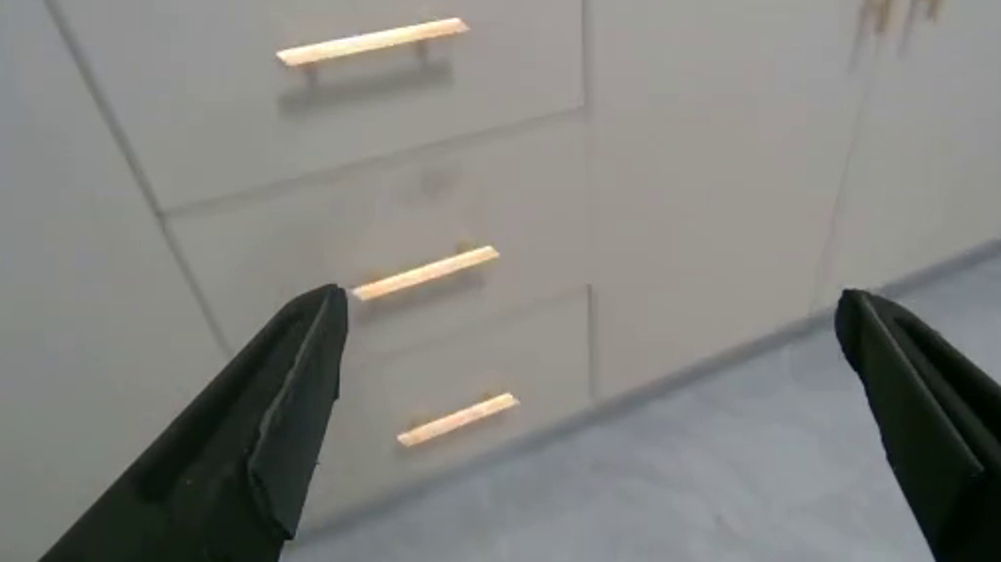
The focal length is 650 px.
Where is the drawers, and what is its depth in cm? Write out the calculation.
Position in the image: (372, 147)
Edge pixels: (106, 86), (582, 86)
Apparent span = 582 - 106 = 476 px
True span ~ 40.8 cm
Depth = focal length * true span / apparent span = 650 * 40.8 / 476 = 55.7 cm
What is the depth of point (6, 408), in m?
0.564
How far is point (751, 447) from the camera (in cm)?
96.5
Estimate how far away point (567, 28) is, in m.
0.614
